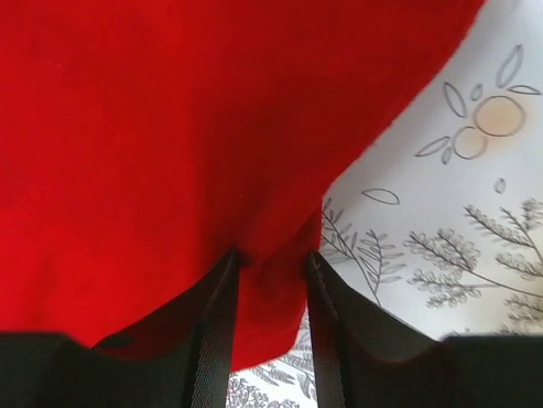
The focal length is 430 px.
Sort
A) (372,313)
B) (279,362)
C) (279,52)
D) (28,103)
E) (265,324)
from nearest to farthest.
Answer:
(372,313), (279,52), (28,103), (265,324), (279,362)

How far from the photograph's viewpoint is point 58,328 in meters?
0.20

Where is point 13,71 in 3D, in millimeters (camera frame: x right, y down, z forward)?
(-78, -40, 131)

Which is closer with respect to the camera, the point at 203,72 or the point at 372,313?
the point at 372,313

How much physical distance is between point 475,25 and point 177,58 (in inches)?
3.02

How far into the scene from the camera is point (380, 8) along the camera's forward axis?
103mm

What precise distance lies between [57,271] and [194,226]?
0.07 m

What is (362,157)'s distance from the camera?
12.8 centimetres

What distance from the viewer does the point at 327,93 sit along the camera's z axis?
116 mm

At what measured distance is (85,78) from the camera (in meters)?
0.13

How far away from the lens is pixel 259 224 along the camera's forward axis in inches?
5.48

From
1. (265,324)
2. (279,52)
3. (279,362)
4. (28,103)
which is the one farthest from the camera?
(279,362)

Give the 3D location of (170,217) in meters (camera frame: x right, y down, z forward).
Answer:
(-0.035, 0.005, 0.149)

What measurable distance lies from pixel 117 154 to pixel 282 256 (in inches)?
2.51

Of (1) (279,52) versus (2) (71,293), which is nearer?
(1) (279,52)

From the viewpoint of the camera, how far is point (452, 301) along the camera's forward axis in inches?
6.00

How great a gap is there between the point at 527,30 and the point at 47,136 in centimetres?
14.1

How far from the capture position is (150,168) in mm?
140

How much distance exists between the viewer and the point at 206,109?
0.12 metres

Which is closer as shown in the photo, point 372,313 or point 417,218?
point 372,313

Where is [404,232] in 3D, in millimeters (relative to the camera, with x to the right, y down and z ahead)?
(43, 9, 140)

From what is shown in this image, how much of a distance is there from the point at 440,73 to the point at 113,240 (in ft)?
0.41

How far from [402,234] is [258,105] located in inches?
2.47
